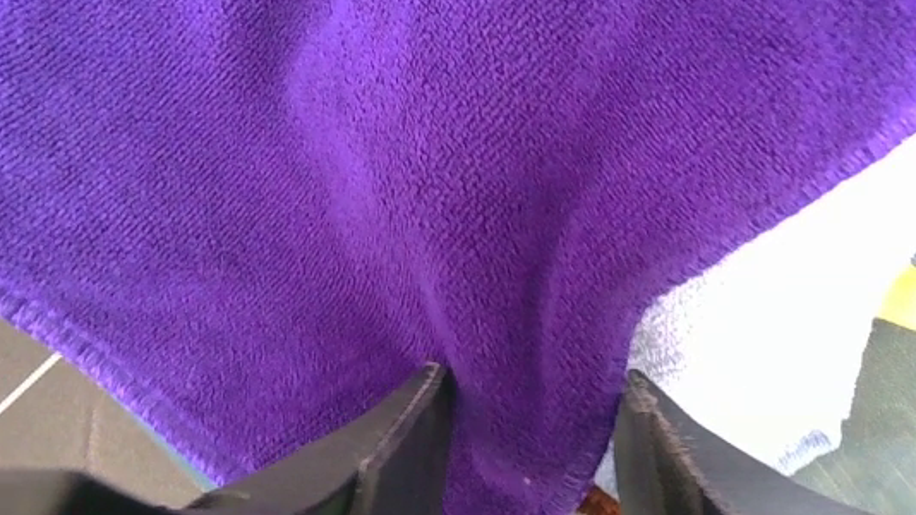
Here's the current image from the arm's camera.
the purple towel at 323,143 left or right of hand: Left
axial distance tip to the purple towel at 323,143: 1.1 inches
